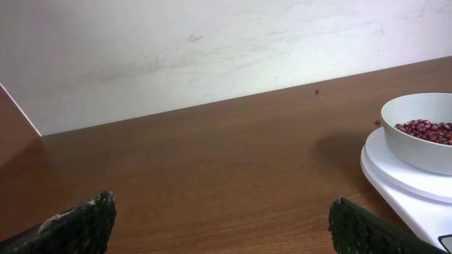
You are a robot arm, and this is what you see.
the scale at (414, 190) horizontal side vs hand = Right.
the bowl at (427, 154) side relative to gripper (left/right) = Right.
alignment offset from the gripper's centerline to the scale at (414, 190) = Right by 20.0 cm; down by 9.3 cm.
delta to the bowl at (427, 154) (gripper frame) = Right by 20.5 cm; down by 5.4 cm; forward by 12.5 cm.
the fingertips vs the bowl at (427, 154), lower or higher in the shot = Lower.
